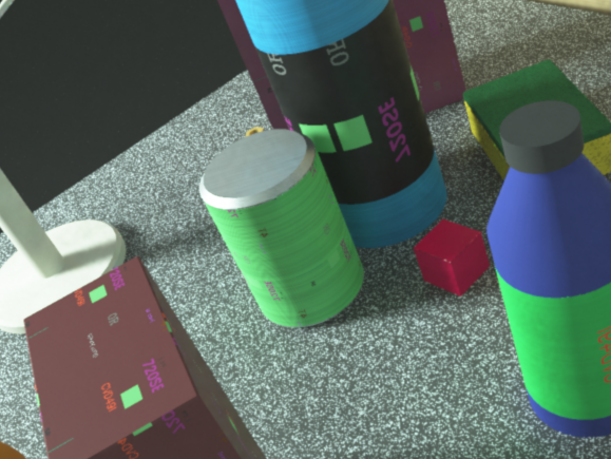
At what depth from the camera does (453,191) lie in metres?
0.56

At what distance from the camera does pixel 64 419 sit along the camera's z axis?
10.93 inches

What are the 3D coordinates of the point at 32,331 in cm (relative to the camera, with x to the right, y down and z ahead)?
(-11.3, 4.2, 32.4)

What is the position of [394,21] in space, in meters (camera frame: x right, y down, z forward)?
(0.053, -0.124, 0.474)

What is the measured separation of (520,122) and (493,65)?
0.38 m

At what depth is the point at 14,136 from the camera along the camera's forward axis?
104.73 inches

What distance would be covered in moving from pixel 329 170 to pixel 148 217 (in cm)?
22.4

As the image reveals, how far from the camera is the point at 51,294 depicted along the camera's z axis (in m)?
0.61

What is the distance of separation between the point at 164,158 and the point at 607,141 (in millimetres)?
402

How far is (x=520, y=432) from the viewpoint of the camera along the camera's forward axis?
402mm

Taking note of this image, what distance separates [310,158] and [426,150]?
103mm

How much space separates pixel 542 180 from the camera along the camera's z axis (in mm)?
310

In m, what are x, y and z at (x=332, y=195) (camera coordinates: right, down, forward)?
(0.017, -0.021, 0.484)

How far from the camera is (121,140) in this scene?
92.94 inches

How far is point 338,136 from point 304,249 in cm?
7.5

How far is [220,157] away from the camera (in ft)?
1.60

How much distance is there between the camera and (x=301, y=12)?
43.9 cm
